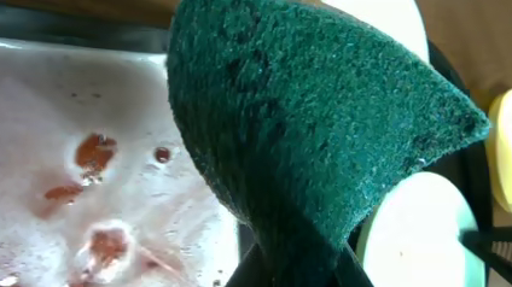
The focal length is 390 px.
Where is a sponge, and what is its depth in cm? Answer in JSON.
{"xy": [315, 112], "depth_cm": 7.7}
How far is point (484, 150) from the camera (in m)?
0.50
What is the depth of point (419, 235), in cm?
37.8
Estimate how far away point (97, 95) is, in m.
0.20
